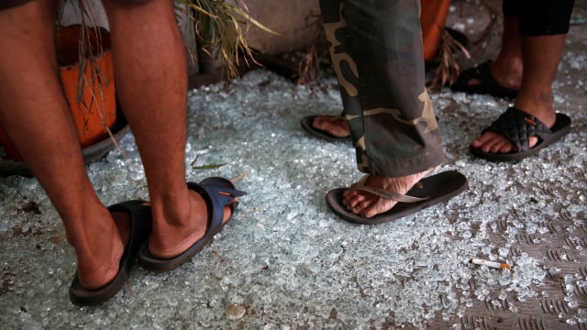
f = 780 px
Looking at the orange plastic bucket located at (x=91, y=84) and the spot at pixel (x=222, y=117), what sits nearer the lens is the orange plastic bucket located at (x=91, y=84).
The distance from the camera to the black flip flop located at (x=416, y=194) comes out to 5.0 ft.
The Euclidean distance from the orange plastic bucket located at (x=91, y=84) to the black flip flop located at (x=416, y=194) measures 2.3 ft.
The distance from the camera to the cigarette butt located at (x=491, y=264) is 4.6 ft.
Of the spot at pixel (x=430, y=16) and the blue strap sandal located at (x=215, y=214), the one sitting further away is the spot at pixel (x=430, y=16).
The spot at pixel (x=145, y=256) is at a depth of 4.5 ft.
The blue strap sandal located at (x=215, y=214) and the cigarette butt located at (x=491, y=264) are 1.6 ft apart.
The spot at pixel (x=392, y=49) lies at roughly 4.3 ft from the camera.
